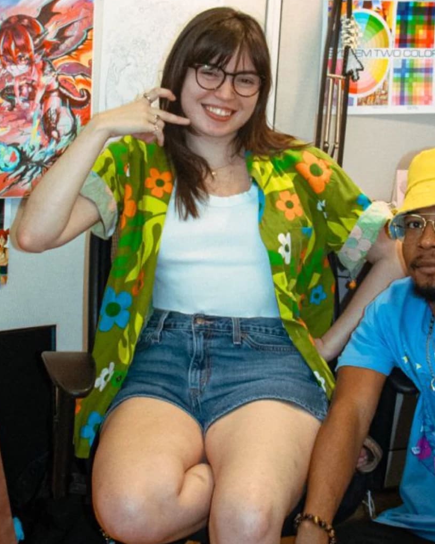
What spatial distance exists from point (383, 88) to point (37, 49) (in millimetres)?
757

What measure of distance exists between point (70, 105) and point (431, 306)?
31.7 inches

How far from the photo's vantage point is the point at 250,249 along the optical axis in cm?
225

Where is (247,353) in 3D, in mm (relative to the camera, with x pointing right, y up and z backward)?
(51, -138, -2213)

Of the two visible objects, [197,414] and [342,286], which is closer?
[197,414]

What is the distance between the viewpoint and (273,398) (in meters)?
2.14

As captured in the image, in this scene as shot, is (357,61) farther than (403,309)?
Yes

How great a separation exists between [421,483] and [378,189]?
846 millimetres

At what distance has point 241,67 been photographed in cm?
221

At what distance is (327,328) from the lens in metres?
2.36

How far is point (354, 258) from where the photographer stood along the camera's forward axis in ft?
7.62

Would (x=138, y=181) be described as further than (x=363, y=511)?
No

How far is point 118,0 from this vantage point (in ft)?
8.02

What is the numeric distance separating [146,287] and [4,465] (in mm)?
618

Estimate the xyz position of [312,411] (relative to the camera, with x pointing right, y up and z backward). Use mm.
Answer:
(157, -231, -2170)

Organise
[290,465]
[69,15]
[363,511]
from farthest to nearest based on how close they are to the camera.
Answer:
1. [363,511]
2. [69,15]
3. [290,465]

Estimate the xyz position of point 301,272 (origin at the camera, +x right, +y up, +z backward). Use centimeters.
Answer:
(15, 0, -231)

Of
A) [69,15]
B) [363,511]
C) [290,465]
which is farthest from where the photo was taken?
[363,511]

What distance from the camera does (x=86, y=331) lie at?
8.30 feet

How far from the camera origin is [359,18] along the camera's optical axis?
2.66m

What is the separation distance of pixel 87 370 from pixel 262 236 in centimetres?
37

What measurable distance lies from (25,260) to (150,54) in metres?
0.46

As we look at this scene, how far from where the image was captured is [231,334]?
7.30 feet
